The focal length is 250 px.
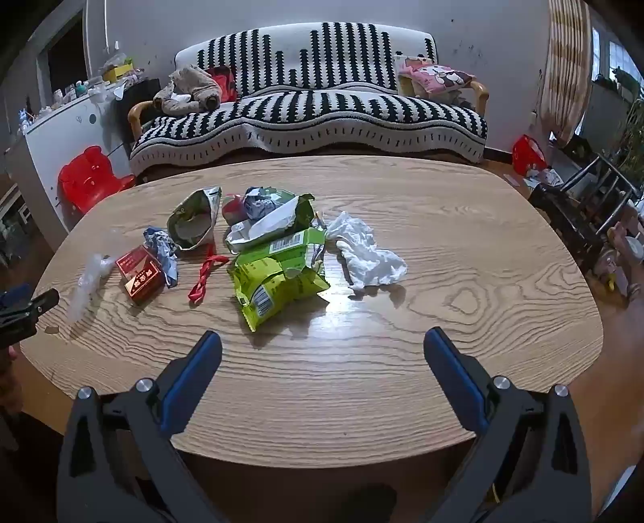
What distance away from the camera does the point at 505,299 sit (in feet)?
0.813

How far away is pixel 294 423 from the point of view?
0.175 meters

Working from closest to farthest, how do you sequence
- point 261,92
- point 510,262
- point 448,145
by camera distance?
1. point 510,262
2. point 448,145
3. point 261,92

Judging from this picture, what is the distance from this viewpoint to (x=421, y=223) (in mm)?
346

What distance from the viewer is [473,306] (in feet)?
0.805

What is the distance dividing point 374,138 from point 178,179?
712 mm

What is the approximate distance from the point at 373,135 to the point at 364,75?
59.6 centimetres

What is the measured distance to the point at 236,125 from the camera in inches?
31.39

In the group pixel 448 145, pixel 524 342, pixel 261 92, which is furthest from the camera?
pixel 261 92

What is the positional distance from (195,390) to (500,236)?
43.1 cm

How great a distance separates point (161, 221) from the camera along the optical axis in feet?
1.233

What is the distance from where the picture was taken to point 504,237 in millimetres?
325

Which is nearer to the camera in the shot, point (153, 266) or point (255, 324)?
point (255, 324)

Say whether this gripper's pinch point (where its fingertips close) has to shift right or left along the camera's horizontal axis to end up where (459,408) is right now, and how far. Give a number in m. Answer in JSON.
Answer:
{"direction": "right", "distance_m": 0.048}

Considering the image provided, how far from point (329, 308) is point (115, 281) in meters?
0.335

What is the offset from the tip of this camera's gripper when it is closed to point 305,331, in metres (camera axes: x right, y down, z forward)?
(-0.019, 0.031, 0.107)

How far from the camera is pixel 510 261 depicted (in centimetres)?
28.9

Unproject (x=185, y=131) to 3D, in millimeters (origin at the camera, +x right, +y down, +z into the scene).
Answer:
(-577, -550, 800)

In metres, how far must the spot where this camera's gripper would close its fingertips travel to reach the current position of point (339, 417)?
0.106

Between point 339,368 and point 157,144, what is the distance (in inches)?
44.29

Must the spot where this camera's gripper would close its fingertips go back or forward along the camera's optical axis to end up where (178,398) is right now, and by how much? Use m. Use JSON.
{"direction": "back", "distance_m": 0.065}

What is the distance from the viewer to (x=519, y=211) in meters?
0.380

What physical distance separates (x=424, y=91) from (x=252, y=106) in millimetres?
806

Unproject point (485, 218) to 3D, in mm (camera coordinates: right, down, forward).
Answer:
(282, -79, 358)

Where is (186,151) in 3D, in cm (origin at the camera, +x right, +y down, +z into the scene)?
(-57.5, -46.7, 83.6)

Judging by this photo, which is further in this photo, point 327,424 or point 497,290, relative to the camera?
point 497,290

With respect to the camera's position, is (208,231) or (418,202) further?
(418,202)
